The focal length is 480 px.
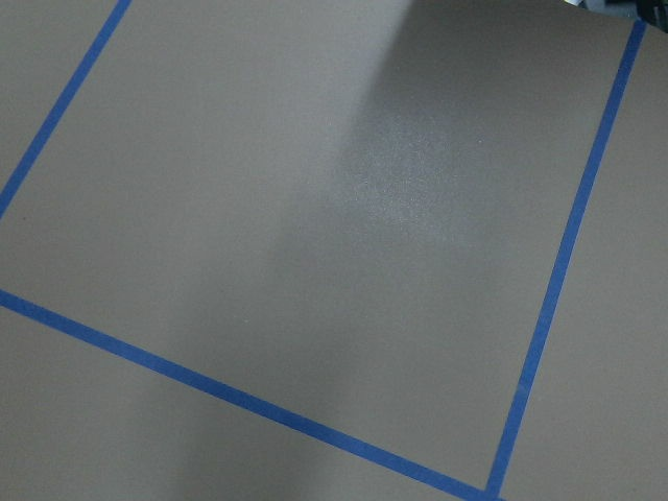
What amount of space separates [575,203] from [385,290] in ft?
0.550

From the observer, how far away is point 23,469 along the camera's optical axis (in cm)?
31.9

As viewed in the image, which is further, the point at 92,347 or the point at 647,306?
the point at 647,306

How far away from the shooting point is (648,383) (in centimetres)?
35.1

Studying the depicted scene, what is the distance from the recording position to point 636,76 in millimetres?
406

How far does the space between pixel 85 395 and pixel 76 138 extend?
0.630ft

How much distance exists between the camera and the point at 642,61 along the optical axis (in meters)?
0.410

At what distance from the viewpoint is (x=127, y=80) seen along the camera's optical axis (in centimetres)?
38.3

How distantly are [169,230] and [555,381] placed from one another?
11.96 inches

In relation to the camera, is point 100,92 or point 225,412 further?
point 100,92

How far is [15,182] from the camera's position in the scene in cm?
36.1

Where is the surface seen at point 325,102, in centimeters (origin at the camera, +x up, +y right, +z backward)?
(11.7, -0.7, -38.7)

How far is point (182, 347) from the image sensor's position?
34.1cm

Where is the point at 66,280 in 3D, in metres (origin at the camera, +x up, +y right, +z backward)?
(-0.023, -0.193, -0.347)

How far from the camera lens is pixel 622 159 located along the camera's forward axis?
38.9 centimetres

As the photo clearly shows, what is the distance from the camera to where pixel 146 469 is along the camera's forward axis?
0.323m

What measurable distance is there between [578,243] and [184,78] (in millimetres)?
337

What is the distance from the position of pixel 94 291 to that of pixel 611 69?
17.73 inches

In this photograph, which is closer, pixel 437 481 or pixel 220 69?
pixel 437 481

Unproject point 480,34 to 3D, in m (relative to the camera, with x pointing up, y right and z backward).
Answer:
(0.181, 0.124, -0.408)

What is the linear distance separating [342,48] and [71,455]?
14.33 inches
